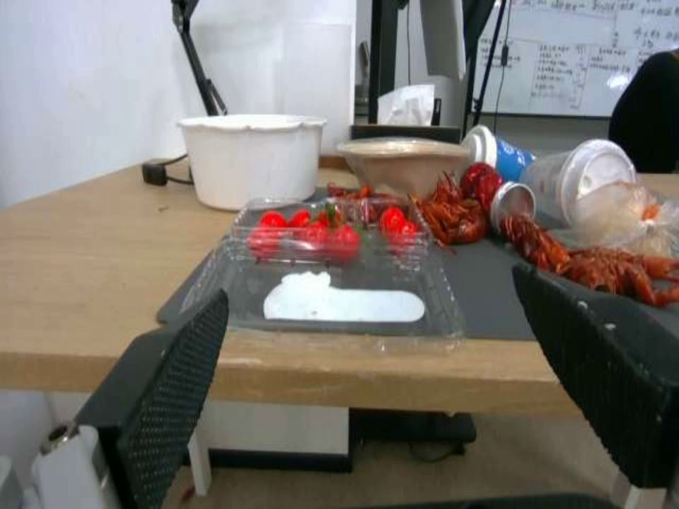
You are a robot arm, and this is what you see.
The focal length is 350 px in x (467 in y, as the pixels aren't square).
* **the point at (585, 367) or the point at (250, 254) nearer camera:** point at (585, 367)
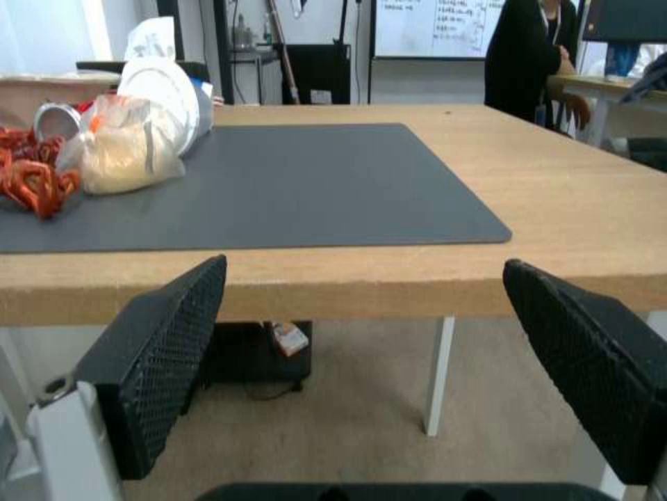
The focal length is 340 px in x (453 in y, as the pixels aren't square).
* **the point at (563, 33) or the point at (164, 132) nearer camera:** point at (164, 132)
